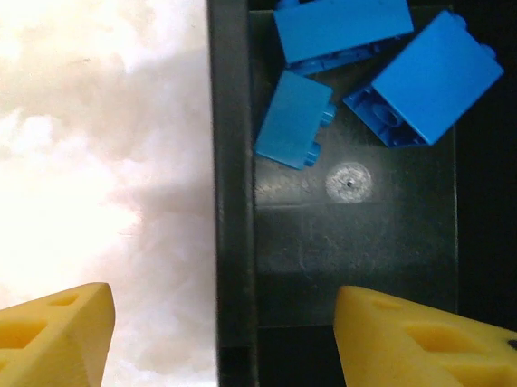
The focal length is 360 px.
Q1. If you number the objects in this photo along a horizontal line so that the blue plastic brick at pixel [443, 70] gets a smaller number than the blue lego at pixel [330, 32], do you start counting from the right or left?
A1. right

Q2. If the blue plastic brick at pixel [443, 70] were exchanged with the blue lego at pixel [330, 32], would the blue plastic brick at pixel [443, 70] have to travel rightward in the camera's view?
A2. no

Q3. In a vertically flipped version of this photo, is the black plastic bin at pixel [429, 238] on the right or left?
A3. right

